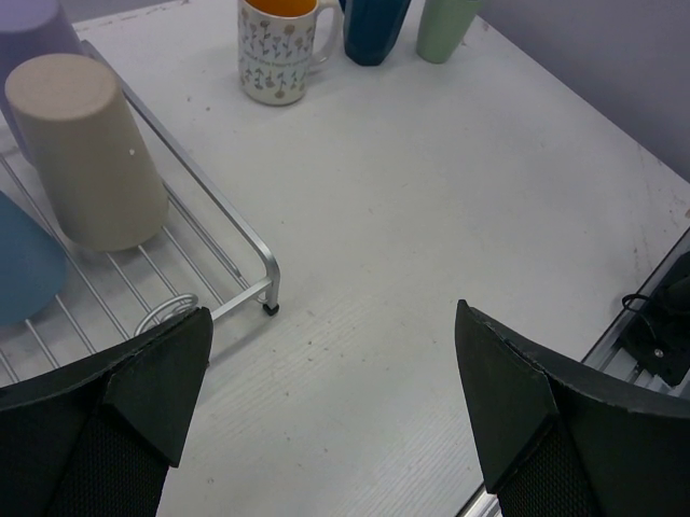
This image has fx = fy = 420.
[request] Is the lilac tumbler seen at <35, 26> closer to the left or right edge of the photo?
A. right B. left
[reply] B. left
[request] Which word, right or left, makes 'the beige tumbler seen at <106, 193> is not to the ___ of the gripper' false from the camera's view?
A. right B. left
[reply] B. left
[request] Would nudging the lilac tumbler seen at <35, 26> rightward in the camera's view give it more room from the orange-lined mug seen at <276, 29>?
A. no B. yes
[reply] A. no
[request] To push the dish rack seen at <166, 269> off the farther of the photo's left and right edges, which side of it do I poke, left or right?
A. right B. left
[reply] B. left
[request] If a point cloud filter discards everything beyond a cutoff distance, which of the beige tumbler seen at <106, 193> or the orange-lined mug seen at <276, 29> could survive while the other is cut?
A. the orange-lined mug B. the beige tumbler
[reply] B. the beige tumbler
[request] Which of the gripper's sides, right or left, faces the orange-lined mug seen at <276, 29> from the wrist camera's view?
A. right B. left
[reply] B. left
